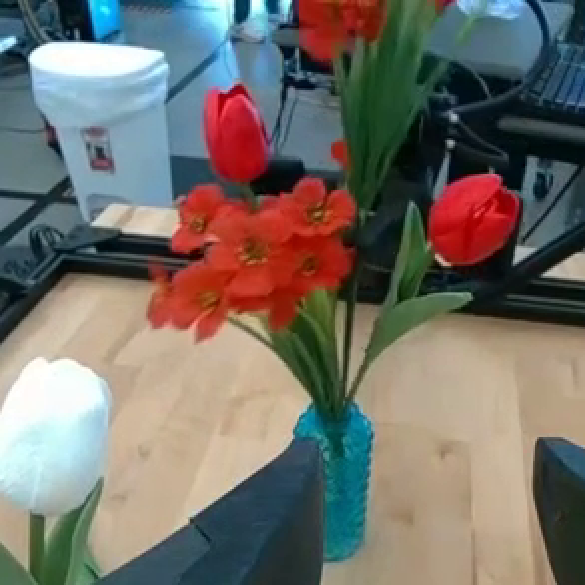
[request] Is the red flower at pixel (476,206) positioned on the right or on the left of the blue vase at pixel (344,436), as seen in the image?
a: left b: right
[reply] b
[request] Camera-relative depth: does the blue vase at pixel (344,436) move closer or farther to get to the red flower at pixel (476,206)?
a: farther b: closer
[reply] b
[request] The blue vase at pixel (344,436) is the goal: which vertical direction on screen gets the red flower at pixel (476,206) there?
a: down b: up
[reply] a
[request] Does the width of the red flower at pixel (476,206) exceed 24 millimeters?
a: No b: Yes
[reply] b
